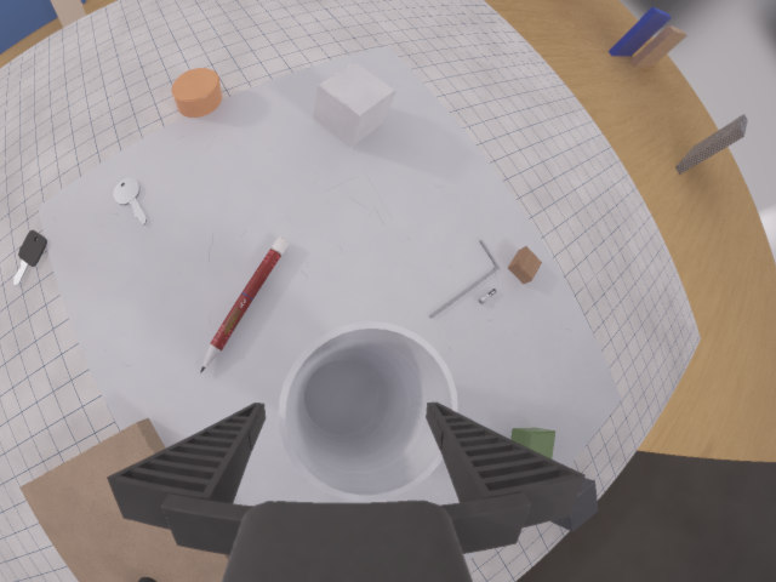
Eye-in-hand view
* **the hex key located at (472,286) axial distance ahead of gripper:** 0.130 m
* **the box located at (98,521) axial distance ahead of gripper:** 0.006 m
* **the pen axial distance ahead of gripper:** 0.092 m
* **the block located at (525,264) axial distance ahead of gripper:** 0.132 m
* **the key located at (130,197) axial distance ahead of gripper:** 0.111 m
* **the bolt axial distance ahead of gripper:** 0.127 m
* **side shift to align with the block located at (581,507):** Right 0.195 m
